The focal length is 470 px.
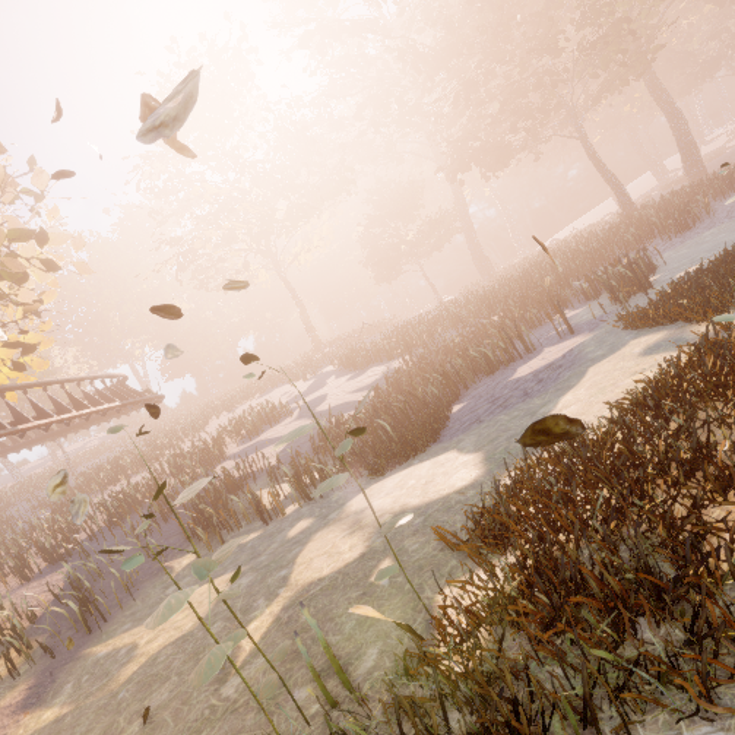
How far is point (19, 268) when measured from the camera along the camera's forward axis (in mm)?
10226

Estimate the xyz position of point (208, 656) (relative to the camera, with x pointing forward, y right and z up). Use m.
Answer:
(2.99, -1.09, -1.97)

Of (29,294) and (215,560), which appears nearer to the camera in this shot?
(215,560)

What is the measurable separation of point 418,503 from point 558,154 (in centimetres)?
6705

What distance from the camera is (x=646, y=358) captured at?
355 inches

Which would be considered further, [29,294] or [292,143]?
[292,143]

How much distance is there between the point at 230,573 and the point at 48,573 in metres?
11.0

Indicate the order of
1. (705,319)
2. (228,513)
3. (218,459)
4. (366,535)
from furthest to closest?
1. (218,459)
2. (228,513)
3. (705,319)
4. (366,535)

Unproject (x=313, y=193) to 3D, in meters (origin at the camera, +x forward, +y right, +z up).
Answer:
(37.62, -4.42, 13.59)

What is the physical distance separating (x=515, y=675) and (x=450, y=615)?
1347 mm

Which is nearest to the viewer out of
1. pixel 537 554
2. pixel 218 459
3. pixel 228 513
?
pixel 537 554

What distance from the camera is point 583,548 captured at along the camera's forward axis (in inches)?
177

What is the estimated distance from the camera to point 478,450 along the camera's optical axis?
9055 mm

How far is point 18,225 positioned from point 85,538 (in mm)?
13464

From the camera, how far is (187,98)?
3.42 feet

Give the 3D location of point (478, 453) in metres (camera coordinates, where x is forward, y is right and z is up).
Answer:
(8.89, 2.05, -1.65)

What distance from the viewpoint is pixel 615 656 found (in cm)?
321

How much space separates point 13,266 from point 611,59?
36749 mm

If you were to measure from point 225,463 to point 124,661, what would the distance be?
41.3 ft

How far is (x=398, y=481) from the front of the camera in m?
10.0

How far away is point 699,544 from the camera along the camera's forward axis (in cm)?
357

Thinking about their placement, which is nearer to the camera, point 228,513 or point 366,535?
point 366,535

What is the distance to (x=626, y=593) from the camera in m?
3.40
